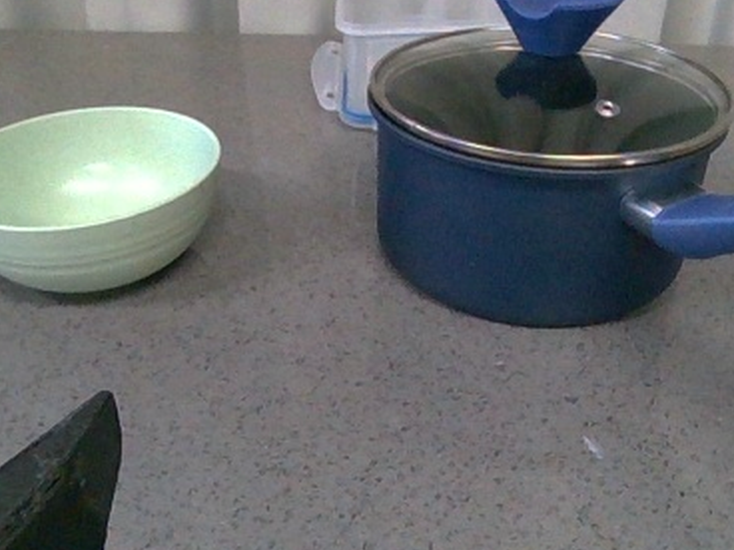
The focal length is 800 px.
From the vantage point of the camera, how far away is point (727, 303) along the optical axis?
38.2 centimetres

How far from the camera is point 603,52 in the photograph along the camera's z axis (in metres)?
0.396

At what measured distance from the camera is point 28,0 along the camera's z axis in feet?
2.492

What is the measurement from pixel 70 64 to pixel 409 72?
0.406 meters

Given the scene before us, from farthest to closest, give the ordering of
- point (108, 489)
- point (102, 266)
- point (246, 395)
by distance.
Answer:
point (102, 266) → point (246, 395) → point (108, 489)

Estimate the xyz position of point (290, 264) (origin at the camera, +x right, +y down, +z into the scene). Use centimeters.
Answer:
(-4.0, -0.6, 41.3)

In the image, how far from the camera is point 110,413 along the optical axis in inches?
3.86

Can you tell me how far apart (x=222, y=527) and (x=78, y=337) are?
5.18 inches

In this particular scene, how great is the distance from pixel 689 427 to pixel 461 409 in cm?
8.9

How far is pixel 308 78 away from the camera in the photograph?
2.100ft

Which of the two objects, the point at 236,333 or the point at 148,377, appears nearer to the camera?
the point at 148,377

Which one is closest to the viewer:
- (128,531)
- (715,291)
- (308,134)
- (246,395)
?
(128,531)

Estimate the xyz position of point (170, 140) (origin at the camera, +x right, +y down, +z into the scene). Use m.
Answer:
(-0.108, -0.074, 0.435)

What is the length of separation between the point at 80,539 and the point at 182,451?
222 millimetres

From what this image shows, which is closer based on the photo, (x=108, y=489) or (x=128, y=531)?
(x=108, y=489)

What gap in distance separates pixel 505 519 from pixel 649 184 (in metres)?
0.145

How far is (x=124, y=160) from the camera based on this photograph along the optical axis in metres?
0.446

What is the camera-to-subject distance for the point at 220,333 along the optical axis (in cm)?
36.4

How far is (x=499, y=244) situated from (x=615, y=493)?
111 millimetres

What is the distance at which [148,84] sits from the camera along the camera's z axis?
2.081 ft

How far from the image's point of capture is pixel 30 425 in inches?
12.45

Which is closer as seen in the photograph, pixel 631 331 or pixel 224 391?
pixel 224 391

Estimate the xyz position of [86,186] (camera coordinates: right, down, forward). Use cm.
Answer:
(-15.7, -5.0, 44.2)
